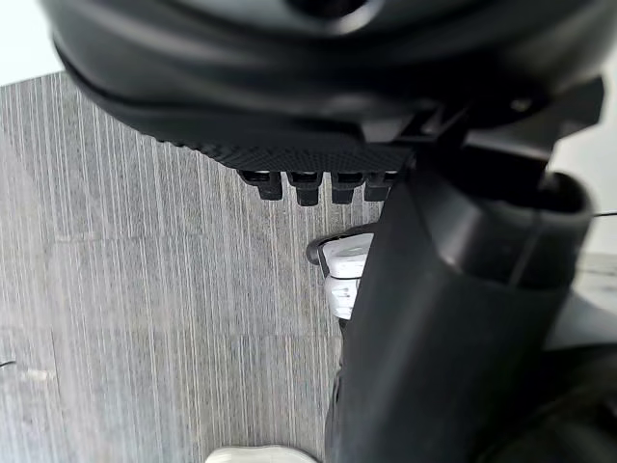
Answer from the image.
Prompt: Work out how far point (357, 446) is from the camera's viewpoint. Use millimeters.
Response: 68 millimeters

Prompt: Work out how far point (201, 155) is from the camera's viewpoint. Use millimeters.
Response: 623 millimeters

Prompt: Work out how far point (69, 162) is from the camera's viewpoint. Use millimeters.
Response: 692 millimeters

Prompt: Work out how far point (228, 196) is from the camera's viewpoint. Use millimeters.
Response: 621 millimeters

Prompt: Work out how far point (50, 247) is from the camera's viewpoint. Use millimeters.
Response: 720 millimeters

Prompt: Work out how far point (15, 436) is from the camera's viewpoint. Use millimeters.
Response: 799 millimeters

